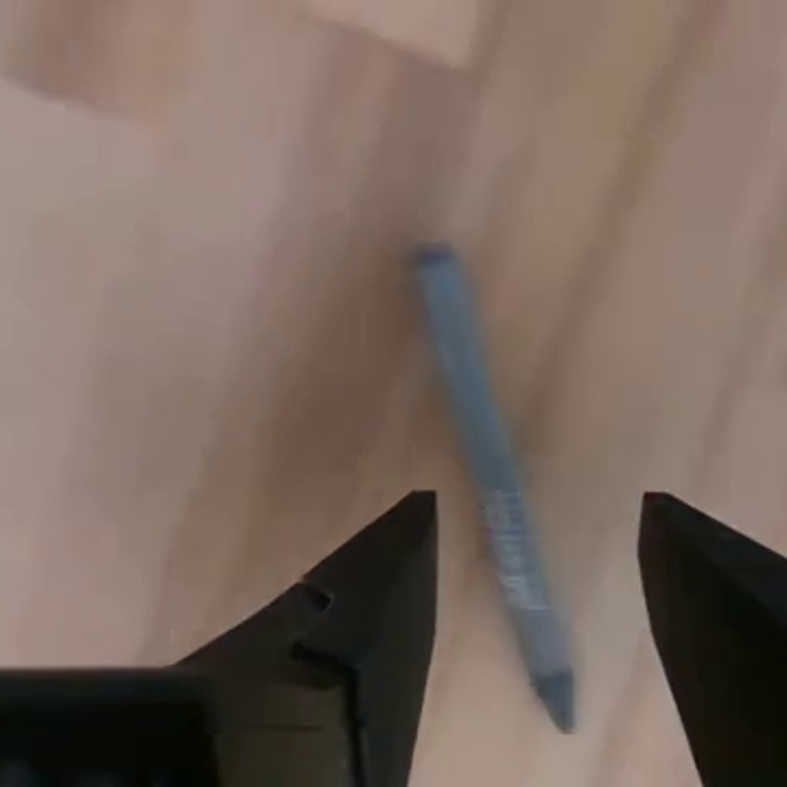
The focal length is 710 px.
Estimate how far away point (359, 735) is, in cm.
6.1
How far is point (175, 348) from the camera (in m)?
0.115
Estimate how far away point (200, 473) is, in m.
0.118
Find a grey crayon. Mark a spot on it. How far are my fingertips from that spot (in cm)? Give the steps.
Where the fingertips would meet: at (547, 520), depth ≈ 10.9 cm
Grey crayon: at (490, 508), depth ≈ 12.1 cm
Ahead = object depth - fingertip depth = 12.1 - 10.9 = 1.2 cm
Right of the fingertips ≈ -0.9 cm
Down from the fingertips ≈ 0.0 cm
Total distance = √(ahead² + right² + down²) = √(1.2² + (-0.9)² + 0.0²) = 1.5 cm
